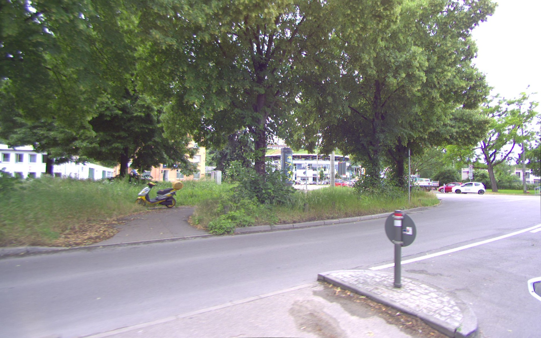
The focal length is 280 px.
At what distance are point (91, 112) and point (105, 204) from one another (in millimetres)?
3337

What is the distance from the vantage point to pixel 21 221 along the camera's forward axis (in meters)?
6.13

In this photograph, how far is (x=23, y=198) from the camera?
24.3 ft

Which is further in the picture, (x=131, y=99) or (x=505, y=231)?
(x=131, y=99)

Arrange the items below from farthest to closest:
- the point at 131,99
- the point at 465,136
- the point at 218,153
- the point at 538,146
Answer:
the point at 538,146
the point at 218,153
the point at 465,136
the point at 131,99

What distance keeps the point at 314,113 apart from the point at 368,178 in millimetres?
4648

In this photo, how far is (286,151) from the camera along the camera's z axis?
33.6 meters

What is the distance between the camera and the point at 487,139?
141 feet

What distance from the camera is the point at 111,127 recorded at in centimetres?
1759

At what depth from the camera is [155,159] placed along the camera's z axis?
19568 millimetres

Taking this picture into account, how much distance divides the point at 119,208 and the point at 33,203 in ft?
11.6

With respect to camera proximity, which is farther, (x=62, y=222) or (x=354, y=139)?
(x=354, y=139)

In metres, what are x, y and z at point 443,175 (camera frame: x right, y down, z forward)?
(37.23, 0.90, 60.40)

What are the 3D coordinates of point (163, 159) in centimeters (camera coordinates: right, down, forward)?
(-728, -73, 1856)

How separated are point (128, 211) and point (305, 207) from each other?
6.55m

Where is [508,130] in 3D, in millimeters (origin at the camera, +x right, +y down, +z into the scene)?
(30677, -5063, 36131)

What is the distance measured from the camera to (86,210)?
8.75 m

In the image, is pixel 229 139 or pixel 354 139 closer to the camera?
pixel 354 139

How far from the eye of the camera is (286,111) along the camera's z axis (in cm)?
1122

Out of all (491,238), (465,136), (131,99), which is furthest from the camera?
(465,136)

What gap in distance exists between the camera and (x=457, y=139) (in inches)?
802

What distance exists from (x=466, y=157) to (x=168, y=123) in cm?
4708

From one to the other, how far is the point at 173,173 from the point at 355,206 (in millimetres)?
54541
